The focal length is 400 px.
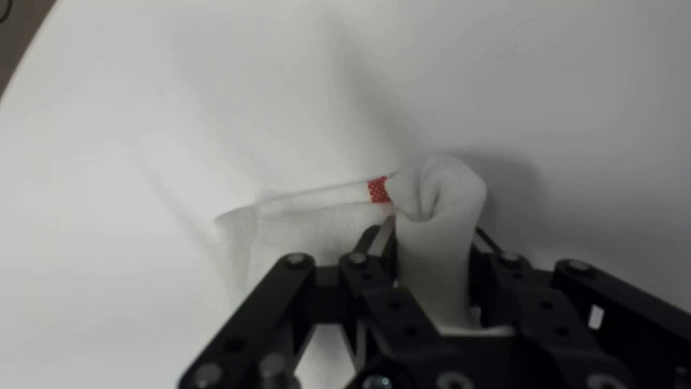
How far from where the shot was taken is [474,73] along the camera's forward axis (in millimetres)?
164

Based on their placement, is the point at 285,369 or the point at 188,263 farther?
the point at 188,263

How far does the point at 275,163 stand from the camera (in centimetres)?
18.9

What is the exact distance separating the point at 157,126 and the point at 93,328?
0.136m

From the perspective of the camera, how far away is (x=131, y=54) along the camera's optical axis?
186 millimetres

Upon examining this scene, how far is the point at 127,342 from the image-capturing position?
23.6cm

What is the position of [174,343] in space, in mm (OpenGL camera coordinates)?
(-101, -86, -231)

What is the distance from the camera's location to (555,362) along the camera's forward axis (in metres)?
0.078

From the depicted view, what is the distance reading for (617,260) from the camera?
0.580 ft

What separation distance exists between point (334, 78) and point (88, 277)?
18.1cm

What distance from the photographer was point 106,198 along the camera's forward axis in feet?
0.688

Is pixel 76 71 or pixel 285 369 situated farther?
pixel 76 71

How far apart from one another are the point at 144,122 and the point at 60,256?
0.100 metres

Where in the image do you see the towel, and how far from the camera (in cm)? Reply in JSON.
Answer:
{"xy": [434, 259], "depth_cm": 13.9}

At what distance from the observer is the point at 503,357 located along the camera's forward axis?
0.090 meters

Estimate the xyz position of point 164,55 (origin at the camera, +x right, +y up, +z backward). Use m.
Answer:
(-0.084, 0.065, -0.183)

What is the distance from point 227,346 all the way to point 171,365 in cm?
17.9

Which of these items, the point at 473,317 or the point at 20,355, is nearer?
the point at 473,317
